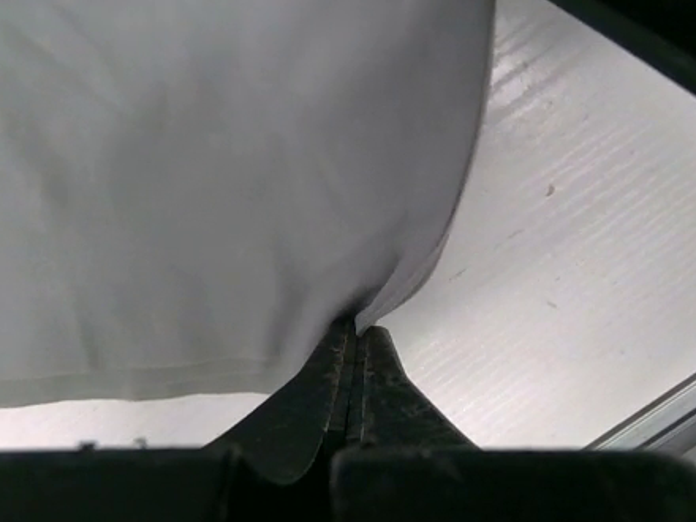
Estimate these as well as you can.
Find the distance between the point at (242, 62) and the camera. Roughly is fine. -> about 0.13 m
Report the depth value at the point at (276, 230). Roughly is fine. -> about 0.15 m
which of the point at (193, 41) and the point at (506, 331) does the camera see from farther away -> the point at (506, 331)
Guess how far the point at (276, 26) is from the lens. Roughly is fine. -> about 0.13 m
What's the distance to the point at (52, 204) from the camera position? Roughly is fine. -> about 0.14 m
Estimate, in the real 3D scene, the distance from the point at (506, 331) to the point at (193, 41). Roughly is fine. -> about 0.10 m
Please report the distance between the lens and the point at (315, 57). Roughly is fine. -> about 0.13 m
